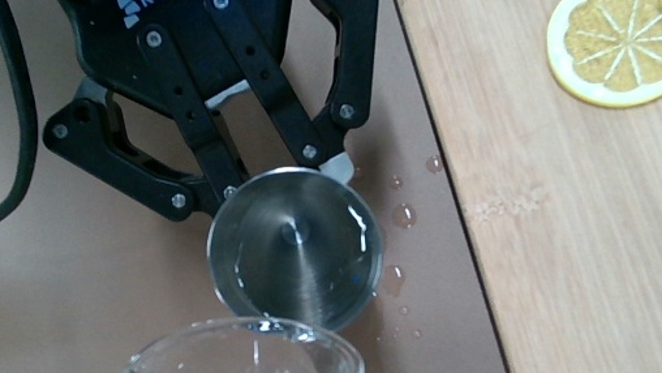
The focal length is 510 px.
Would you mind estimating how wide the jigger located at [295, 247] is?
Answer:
Around 4.7 cm.
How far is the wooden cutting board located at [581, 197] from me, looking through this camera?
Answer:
Around 21.1 cm.
